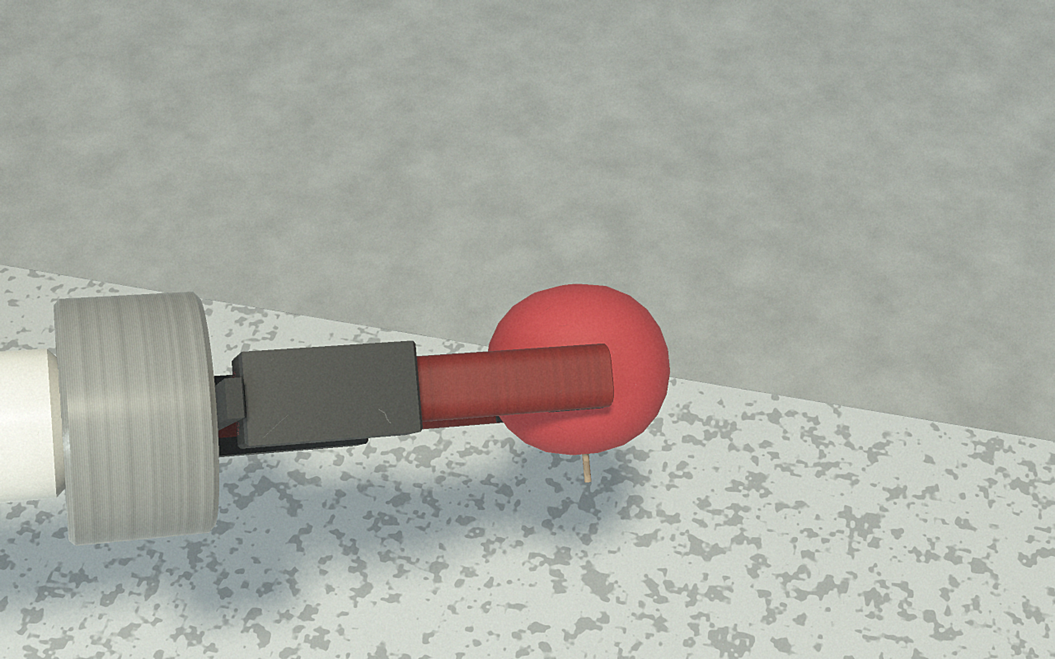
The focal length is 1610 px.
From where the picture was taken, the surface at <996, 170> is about 1.95 m away.
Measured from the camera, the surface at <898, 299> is 1.81 m away.
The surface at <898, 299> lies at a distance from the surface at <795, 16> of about 0.52 m.
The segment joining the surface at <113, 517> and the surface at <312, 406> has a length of 0.07 m.
